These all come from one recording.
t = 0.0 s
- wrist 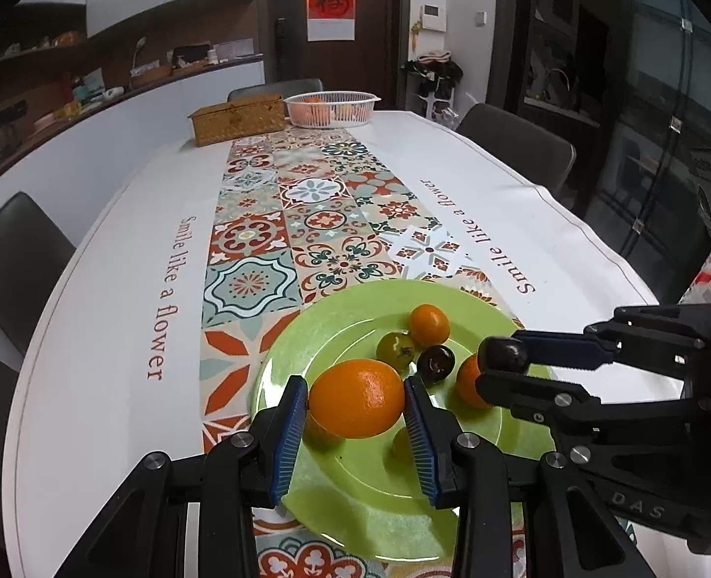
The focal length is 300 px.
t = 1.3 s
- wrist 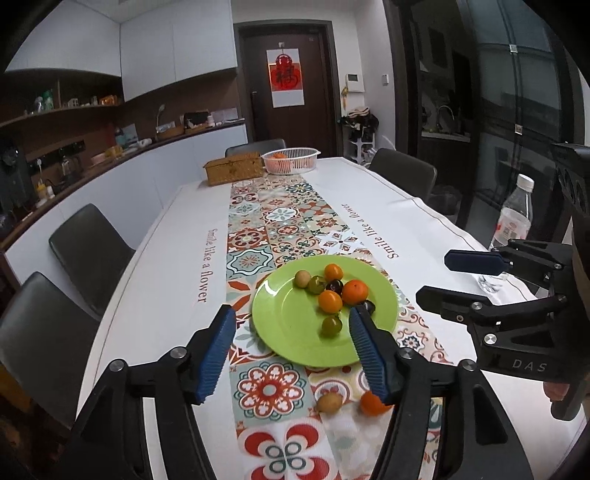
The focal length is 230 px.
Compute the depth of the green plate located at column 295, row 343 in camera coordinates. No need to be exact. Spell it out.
two hundred eighty-two millimetres
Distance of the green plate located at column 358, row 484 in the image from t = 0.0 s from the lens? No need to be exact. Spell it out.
one hundred fifty-seven millimetres
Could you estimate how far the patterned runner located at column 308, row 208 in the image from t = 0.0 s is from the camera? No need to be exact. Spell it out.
three hundred ninety-seven millimetres
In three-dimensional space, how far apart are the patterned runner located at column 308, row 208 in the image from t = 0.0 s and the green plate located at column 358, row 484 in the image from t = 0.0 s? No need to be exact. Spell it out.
three hundred thirty-seven millimetres
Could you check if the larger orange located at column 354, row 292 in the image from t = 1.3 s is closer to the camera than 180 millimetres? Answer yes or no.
no
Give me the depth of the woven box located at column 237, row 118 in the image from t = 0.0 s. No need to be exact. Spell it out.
six hundred sixty-one millimetres
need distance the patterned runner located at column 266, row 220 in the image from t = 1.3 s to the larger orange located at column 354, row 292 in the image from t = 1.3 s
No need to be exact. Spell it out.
three hundred fifty-six millimetres
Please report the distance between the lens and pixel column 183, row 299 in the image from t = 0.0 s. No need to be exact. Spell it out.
two hundred seventy-six millimetres
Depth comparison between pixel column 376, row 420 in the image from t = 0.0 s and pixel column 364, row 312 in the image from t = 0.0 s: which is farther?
pixel column 364, row 312 in the image from t = 0.0 s
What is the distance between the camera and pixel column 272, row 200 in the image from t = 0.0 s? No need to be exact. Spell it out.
four hundred eighteen millimetres
